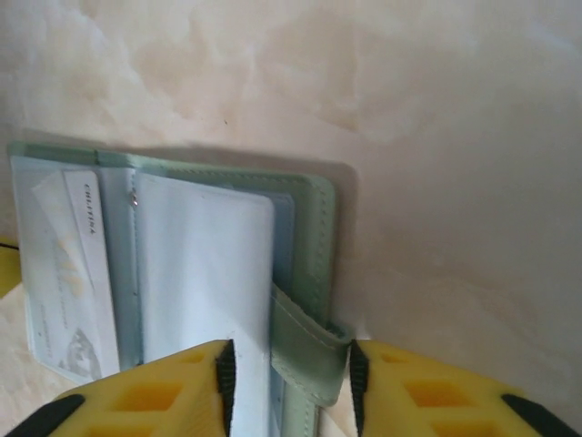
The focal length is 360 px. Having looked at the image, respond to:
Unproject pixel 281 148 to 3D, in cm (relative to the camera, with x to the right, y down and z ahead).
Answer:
(-0.3, -2.1, 10.4)

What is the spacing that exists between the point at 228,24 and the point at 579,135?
9.4 centimetres

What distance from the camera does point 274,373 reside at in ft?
0.376

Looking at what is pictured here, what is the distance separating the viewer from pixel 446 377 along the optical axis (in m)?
0.070

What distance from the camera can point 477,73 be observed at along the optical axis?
7.8cm

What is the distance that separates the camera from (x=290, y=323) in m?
0.104

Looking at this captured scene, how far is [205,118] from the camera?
11.5 cm

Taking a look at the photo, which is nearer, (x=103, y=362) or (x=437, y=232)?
(x=437, y=232)

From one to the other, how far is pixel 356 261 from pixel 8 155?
0.599ft

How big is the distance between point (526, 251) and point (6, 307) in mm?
255

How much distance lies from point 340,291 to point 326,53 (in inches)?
2.56

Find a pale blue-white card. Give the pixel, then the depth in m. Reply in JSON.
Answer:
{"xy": [205, 273], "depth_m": 0.116}

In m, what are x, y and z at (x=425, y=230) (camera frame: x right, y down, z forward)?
(0.033, 0.002, 0.089)

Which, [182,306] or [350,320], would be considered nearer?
[350,320]

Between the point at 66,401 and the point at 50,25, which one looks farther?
the point at 50,25

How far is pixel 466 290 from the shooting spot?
8.7 cm

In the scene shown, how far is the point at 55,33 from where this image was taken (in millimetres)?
144

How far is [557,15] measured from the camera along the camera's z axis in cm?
7.0
